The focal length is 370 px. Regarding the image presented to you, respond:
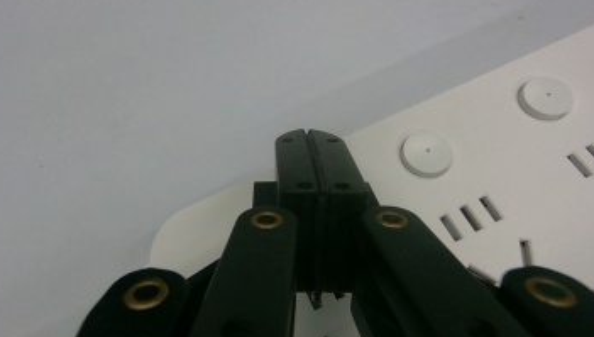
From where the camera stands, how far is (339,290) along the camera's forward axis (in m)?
0.087

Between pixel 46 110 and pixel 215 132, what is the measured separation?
0.090 meters

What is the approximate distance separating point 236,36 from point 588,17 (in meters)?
0.166

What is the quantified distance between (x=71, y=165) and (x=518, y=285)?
0.565 feet

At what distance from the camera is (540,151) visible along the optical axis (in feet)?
0.382

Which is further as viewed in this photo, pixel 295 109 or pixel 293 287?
pixel 295 109

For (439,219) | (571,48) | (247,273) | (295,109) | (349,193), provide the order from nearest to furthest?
(247,273) < (349,193) < (439,219) < (571,48) < (295,109)

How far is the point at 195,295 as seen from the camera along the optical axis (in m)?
0.064

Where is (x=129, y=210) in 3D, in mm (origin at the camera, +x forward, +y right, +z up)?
(149, -70, -18)

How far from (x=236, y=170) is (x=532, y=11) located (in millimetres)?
160

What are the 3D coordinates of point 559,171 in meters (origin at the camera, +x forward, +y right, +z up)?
(0.113, 0.079, -0.001)

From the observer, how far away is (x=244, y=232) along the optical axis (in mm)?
72

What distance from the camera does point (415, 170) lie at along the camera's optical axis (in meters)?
0.116

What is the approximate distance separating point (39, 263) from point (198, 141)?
81mm

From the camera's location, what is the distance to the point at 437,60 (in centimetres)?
17.3

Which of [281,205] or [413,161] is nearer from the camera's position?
[281,205]

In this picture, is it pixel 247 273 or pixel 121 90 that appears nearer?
pixel 247 273

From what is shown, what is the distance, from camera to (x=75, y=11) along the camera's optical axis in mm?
209

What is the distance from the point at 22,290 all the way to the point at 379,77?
174mm

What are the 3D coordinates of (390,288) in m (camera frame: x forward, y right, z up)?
(0.064, 0.016, -0.021)

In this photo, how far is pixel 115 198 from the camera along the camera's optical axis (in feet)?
0.500

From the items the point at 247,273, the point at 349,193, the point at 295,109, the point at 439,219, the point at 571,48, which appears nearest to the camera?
the point at 247,273

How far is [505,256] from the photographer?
0.338 feet
